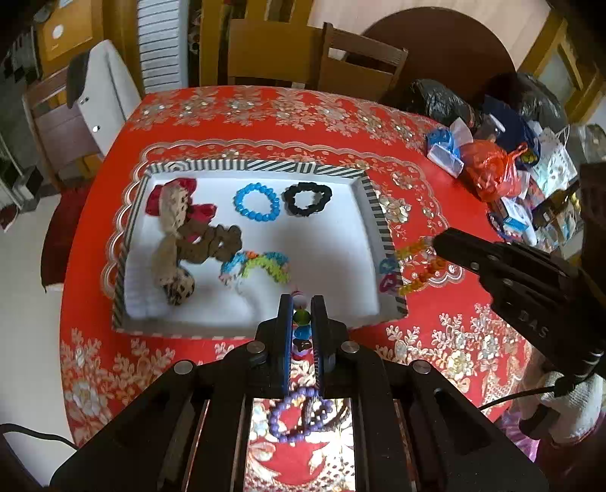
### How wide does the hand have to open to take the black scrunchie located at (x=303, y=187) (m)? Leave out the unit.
0.067

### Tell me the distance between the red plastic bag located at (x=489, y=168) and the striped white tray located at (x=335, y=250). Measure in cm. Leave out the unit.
47.5

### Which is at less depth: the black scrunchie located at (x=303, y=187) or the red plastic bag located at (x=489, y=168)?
black scrunchie

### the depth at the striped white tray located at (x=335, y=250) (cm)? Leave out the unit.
30.5

